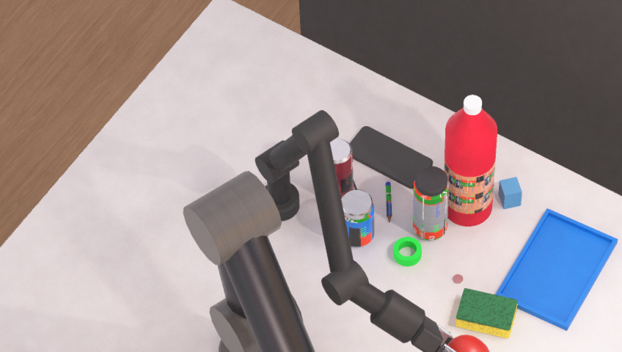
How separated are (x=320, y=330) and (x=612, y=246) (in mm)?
533

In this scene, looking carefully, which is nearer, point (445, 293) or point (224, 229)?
point (224, 229)

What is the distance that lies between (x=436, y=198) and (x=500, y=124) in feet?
2.533

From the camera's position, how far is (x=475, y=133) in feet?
12.266

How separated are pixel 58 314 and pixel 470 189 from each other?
74.4 cm

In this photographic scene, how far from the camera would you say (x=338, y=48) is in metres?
4.701

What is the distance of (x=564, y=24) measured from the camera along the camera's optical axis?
418.2 centimetres

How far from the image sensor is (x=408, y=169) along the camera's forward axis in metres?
4.008

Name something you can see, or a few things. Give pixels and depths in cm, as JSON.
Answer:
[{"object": "jar", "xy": [430, 203], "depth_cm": 382.8}, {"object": "tray", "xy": [557, 268], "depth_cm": 388.7}]

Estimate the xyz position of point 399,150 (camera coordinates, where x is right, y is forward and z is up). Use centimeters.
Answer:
(15.9, 403.2, 4.6)

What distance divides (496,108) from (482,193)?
67.8cm

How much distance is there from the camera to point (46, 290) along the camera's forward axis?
389.7 centimetres

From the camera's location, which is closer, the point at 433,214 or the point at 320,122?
the point at 320,122

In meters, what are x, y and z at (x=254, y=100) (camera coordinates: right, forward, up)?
(-0.105, 4.115, 0.138)

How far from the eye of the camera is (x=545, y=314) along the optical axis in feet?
12.549

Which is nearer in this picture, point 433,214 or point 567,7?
point 433,214

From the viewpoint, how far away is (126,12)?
5408 mm

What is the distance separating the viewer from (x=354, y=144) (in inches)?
159.14
